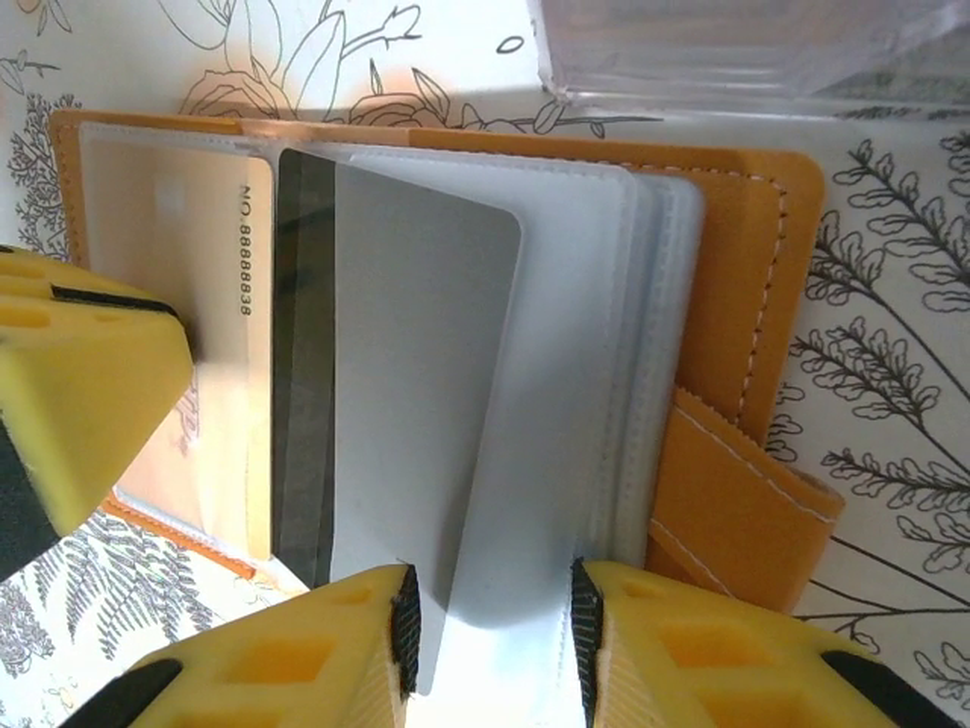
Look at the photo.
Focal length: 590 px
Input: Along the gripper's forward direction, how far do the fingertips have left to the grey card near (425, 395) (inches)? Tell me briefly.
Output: 0.5 in along the approach axis.
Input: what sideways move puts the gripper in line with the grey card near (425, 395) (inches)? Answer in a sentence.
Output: That's 0.4 in to the left.
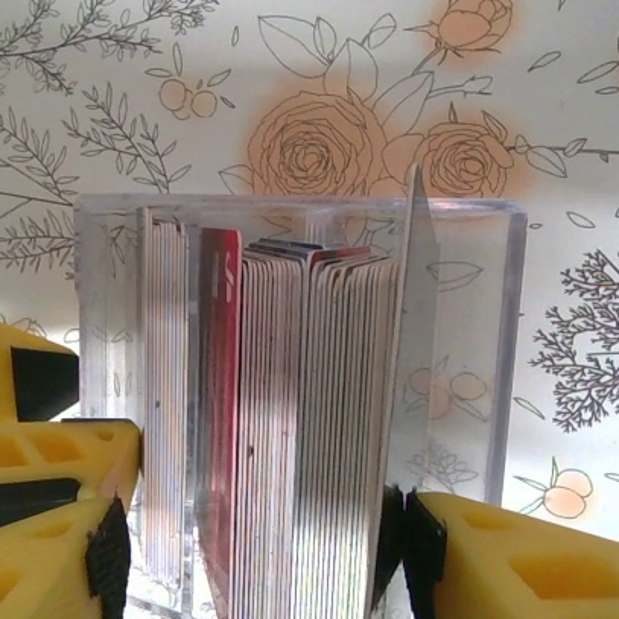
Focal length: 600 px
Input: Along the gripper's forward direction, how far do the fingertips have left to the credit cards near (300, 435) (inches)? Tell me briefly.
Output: 0.4 in along the approach axis.
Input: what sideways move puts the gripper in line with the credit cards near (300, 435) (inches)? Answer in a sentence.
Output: That's 0.2 in to the right.
